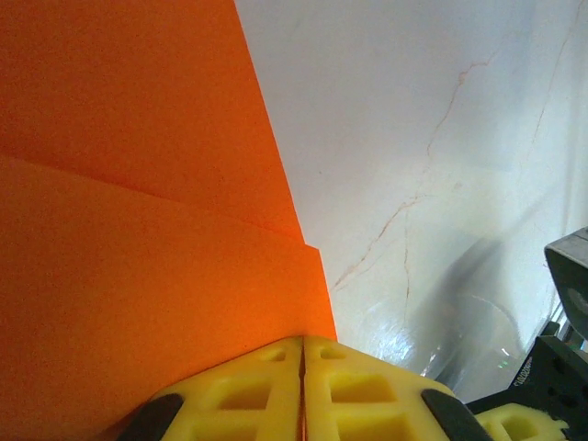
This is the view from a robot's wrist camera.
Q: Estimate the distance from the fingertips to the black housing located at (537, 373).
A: 13.8 cm
